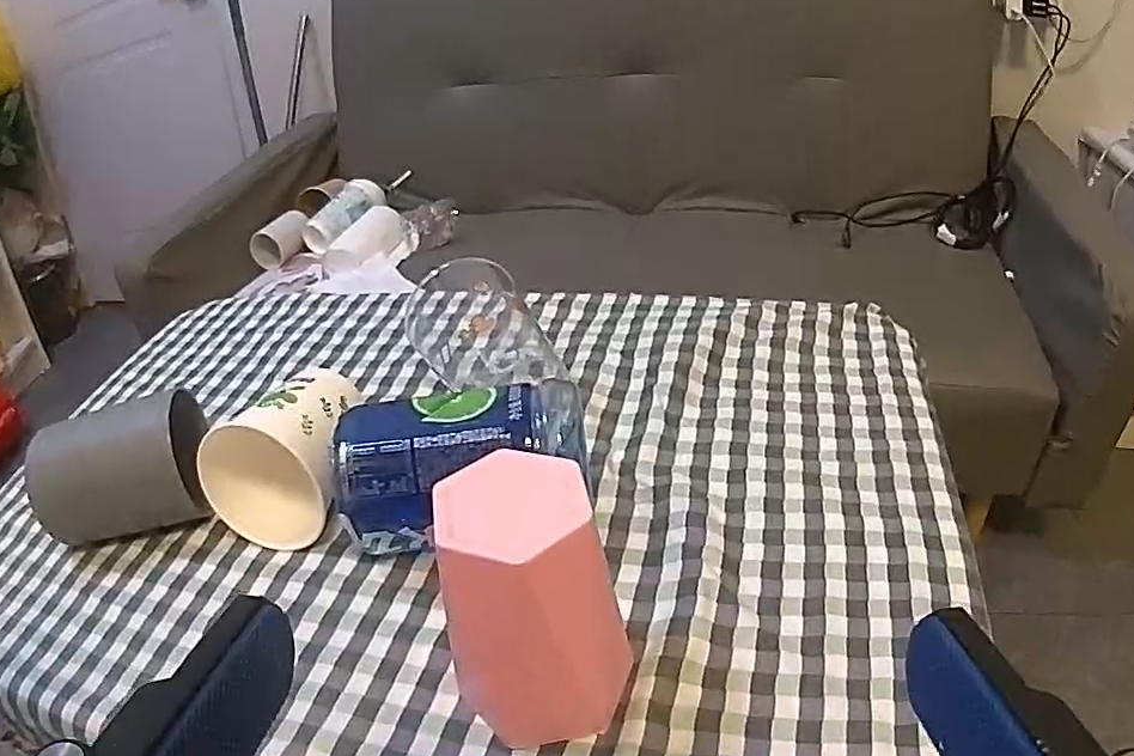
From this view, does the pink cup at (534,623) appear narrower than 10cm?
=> yes
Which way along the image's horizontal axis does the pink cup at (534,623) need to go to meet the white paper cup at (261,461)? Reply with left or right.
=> left
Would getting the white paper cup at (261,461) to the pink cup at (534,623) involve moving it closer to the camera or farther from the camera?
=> closer
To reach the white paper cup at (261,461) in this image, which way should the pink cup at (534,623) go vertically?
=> up
